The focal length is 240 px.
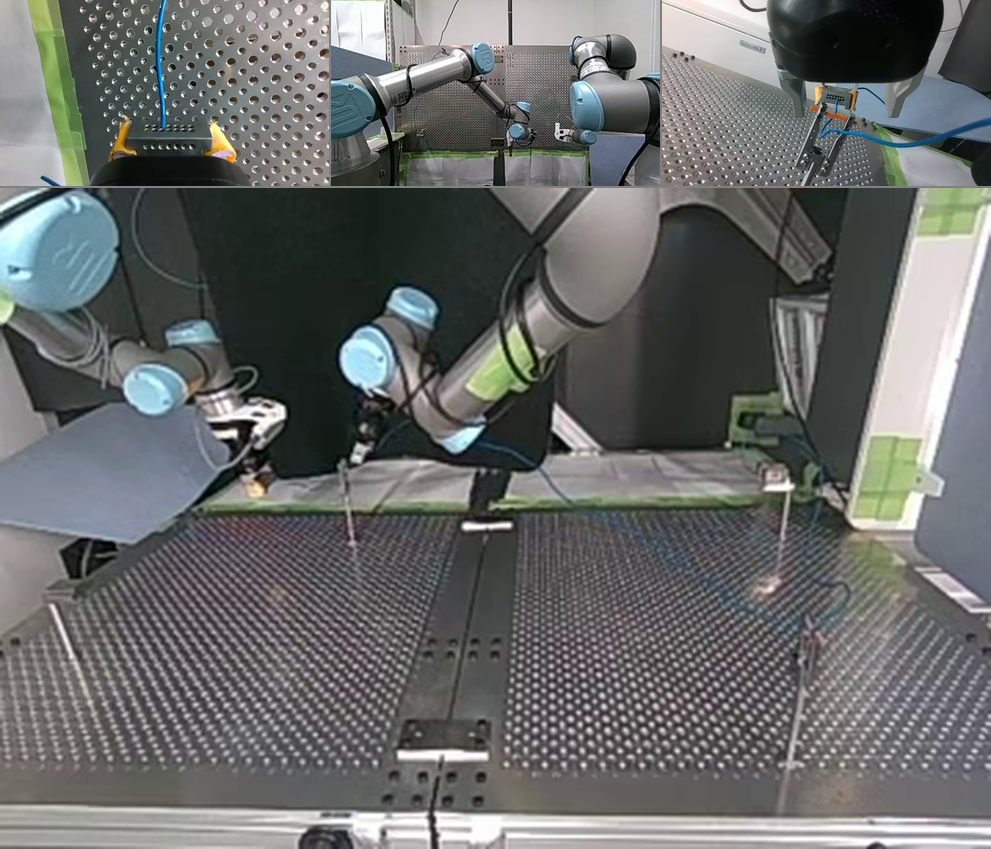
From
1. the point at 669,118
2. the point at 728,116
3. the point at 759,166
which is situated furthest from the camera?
the point at 728,116

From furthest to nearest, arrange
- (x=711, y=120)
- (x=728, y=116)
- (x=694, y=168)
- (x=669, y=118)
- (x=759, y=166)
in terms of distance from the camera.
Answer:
(x=728, y=116) → (x=711, y=120) → (x=669, y=118) → (x=759, y=166) → (x=694, y=168)

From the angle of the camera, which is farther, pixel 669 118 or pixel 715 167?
pixel 669 118

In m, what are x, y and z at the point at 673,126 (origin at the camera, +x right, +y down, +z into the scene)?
(-0.234, 0.040, 0.355)

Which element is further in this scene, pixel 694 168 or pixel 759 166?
pixel 759 166

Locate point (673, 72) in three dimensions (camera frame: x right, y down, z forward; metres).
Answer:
(-0.340, -0.061, 0.515)

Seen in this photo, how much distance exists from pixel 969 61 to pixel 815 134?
117.8 centimetres

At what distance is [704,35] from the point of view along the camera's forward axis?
41.71 inches

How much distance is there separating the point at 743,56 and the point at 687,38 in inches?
9.99

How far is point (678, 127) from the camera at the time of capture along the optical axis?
1.175 ft

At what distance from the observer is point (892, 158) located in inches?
20.73

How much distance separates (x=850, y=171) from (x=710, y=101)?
0.30 m

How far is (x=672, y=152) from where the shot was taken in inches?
12.16

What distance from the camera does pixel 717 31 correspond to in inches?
41.55

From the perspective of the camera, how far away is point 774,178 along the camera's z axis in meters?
0.34

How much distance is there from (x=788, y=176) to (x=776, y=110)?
0.21 m

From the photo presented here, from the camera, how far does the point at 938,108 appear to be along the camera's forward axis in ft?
2.71

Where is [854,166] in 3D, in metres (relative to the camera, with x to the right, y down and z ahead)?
(0.048, 0.123, 0.441)

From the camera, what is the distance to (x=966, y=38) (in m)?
1.16

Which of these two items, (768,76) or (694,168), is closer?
(694,168)

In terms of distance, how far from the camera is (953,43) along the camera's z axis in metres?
1.23

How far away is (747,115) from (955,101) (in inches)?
30.66

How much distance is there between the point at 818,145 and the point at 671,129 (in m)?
0.24
